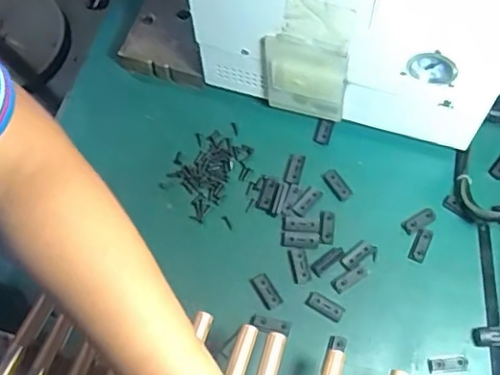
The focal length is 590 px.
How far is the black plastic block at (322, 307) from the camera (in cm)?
57.2
